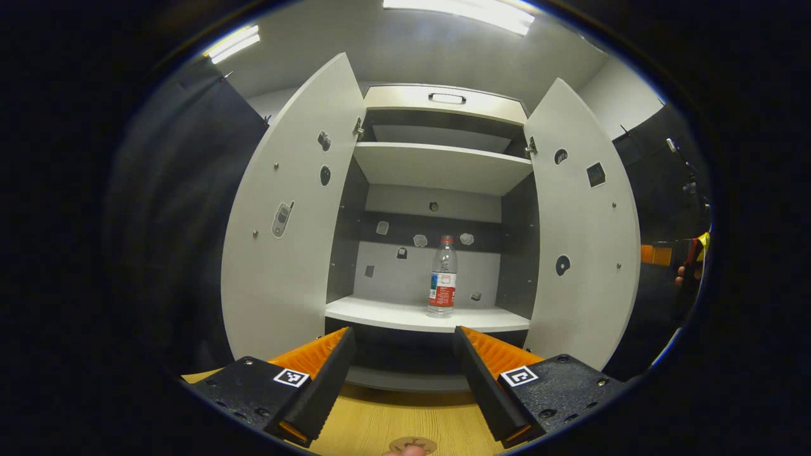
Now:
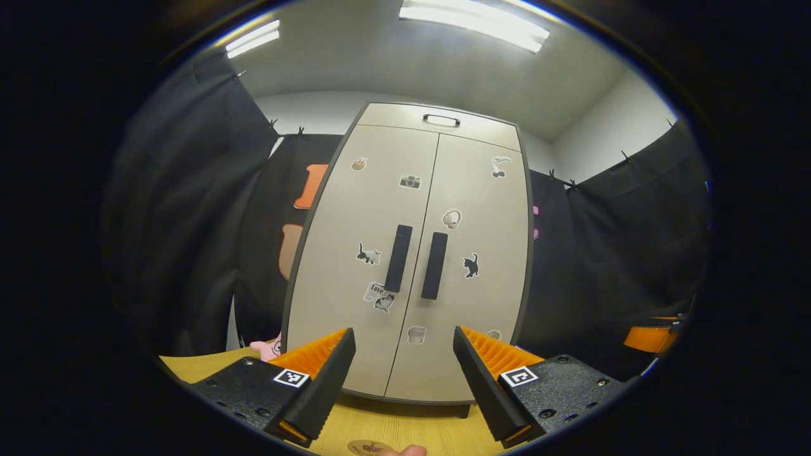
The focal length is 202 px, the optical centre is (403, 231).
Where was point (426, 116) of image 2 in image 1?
[431, 95]
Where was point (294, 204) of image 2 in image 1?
hidden
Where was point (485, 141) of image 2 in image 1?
[493, 116]
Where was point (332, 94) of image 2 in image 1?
hidden
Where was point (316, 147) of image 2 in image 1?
hidden
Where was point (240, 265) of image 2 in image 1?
hidden
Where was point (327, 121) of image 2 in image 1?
hidden
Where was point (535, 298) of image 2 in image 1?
hidden
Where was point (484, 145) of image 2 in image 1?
[492, 120]
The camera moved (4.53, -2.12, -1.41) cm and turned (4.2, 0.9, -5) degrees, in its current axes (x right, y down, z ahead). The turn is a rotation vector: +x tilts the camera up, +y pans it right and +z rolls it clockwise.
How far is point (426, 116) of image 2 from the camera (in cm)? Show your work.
Same point in image 1: (431, 95)
Lens distortion: too large to triangulate
Depth by eye ≈ 56.4 cm
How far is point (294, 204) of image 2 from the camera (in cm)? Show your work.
Same point in image 1: hidden, so can't triangulate
Depth by eye ≈ 104.8 cm
